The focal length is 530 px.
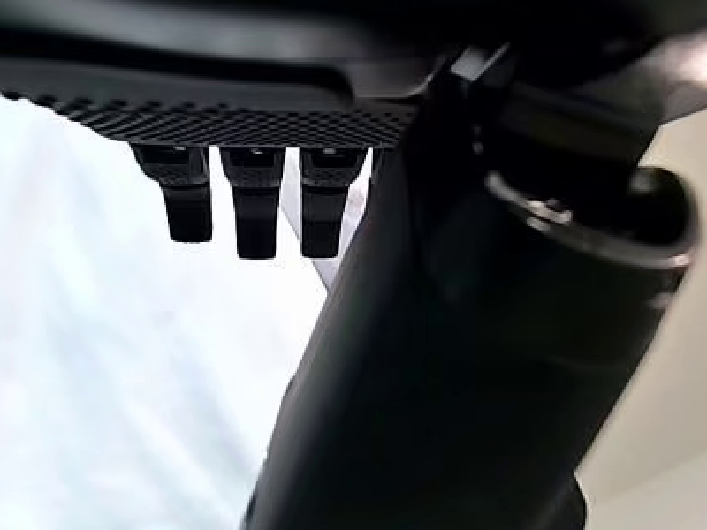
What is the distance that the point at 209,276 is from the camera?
39.6cm

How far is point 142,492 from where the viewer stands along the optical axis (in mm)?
392

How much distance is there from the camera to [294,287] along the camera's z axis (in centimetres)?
42.8

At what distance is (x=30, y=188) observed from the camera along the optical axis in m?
0.381

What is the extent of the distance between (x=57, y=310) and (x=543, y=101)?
408mm

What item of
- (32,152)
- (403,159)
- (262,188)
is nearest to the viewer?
(403,159)

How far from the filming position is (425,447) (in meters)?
0.067

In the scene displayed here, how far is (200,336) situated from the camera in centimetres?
39.2

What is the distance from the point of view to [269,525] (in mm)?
83

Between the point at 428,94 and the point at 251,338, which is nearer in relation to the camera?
the point at 428,94

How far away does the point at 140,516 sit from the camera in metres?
0.393

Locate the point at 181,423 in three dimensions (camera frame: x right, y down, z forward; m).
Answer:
(-0.129, 0.118, 0.392)

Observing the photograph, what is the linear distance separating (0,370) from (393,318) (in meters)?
0.424

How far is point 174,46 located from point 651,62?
4.9 cm

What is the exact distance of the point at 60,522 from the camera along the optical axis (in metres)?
0.388

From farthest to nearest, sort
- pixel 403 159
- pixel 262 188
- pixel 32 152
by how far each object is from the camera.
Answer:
1. pixel 32 152
2. pixel 262 188
3. pixel 403 159

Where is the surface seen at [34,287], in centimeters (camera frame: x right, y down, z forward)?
(-24.0, 1.7, 38.2)

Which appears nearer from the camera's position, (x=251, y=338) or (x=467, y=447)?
(x=467, y=447)

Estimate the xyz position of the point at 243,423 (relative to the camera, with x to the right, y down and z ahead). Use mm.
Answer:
(-83, 117, 396)

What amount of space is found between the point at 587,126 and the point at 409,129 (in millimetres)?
19

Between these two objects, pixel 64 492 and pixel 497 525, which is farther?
pixel 64 492

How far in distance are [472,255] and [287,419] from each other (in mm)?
41
